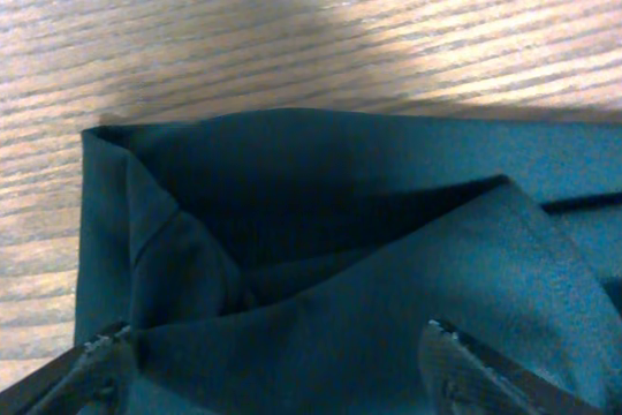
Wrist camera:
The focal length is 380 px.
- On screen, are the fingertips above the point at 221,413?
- Yes
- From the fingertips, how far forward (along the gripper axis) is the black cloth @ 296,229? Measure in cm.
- 5.0 cm
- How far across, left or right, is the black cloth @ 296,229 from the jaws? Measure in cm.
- Right 0.7 cm
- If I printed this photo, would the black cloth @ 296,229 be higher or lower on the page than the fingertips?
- Higher
